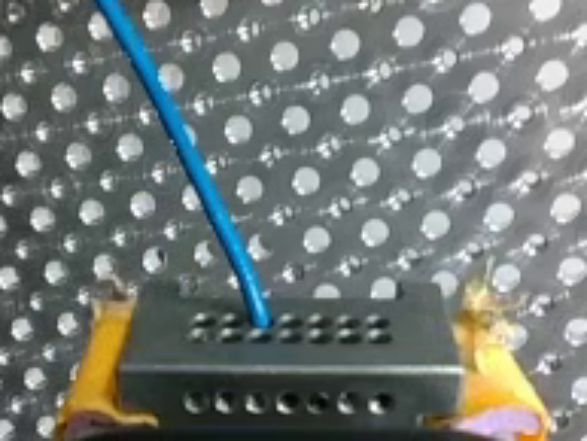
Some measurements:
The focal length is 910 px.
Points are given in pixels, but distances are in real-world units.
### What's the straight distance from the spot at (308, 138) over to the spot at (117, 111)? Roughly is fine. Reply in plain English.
Straight line: 7 centimeters.

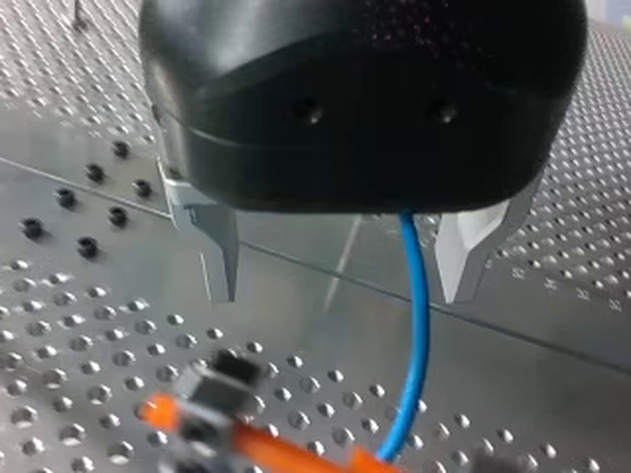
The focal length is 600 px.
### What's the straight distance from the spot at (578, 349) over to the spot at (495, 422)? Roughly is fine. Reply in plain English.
Straight line: 8 centimeters.

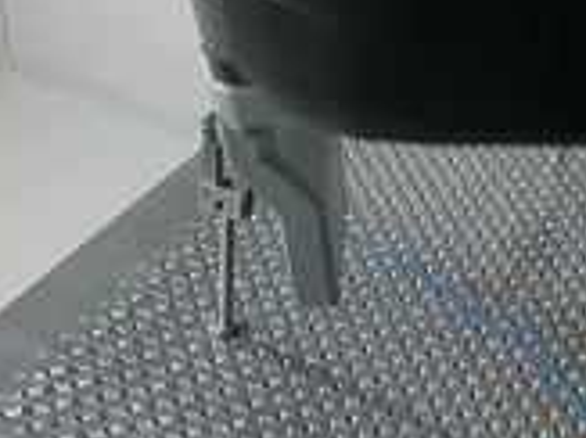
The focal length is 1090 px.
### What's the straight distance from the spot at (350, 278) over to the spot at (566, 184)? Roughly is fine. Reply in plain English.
Straight line: 23 centimeters.

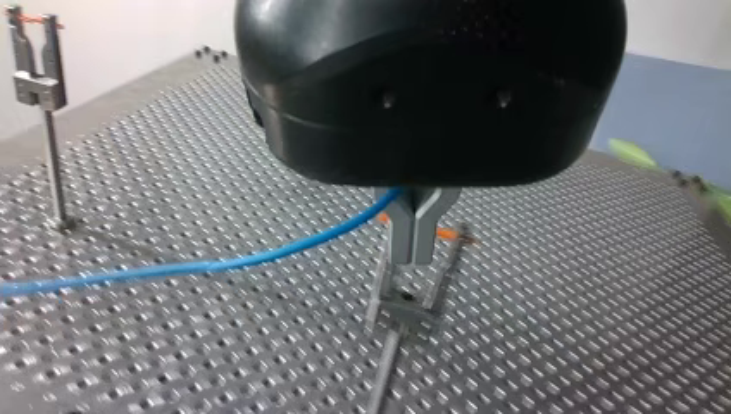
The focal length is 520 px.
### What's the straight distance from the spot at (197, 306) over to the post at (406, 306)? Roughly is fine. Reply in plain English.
Straight line: 21 centimeters.

